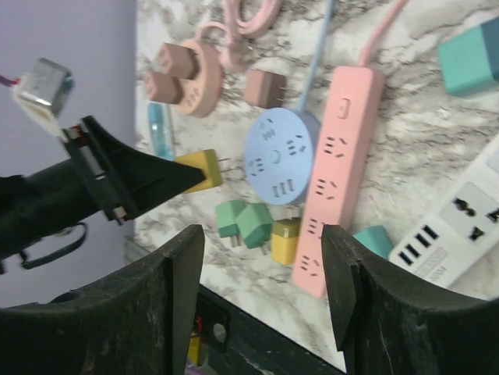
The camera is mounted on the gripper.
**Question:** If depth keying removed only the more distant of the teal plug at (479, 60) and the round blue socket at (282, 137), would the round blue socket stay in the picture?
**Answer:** No.

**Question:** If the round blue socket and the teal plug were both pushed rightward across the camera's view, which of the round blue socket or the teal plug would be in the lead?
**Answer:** The teal plug.

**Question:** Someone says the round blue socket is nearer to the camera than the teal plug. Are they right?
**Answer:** No.

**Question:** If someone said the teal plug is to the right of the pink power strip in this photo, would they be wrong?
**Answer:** No.

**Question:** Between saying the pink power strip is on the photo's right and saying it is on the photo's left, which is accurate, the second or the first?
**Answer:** The first.

